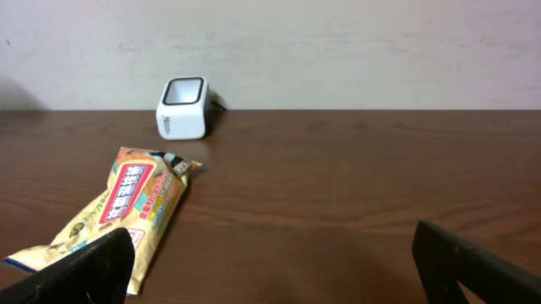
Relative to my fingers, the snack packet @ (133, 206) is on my left.
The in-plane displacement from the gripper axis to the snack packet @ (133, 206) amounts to 14.9cm to the left and 11.0cm down.
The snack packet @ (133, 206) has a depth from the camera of 30.2cm.
